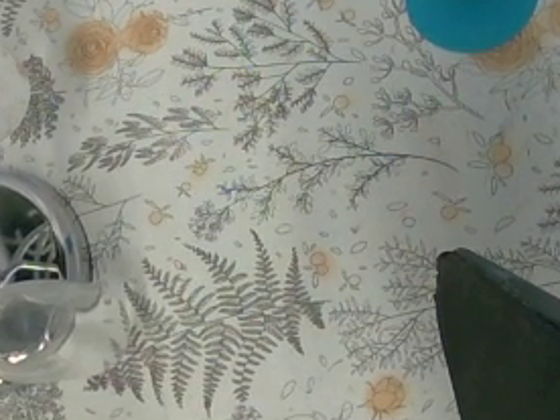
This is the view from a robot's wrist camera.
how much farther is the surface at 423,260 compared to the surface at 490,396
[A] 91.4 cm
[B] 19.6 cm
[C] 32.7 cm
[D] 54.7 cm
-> C
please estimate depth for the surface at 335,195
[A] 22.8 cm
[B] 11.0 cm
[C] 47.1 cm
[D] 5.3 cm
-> C
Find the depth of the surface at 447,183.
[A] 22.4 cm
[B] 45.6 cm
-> B
